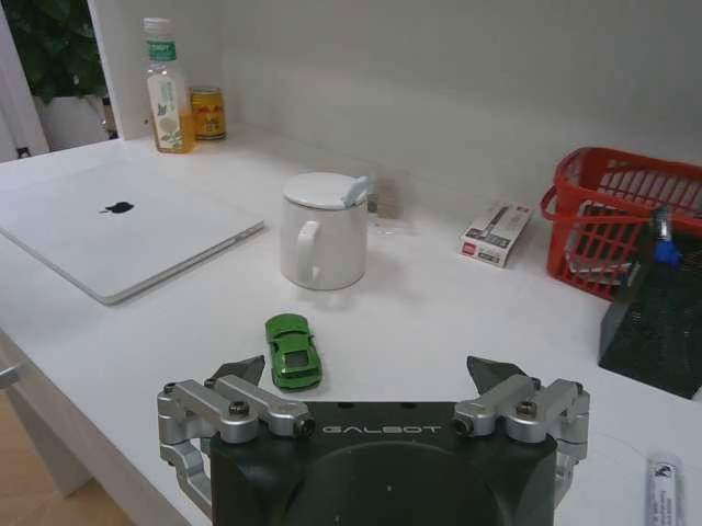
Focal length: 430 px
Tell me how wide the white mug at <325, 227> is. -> About 8.5 centimeters.
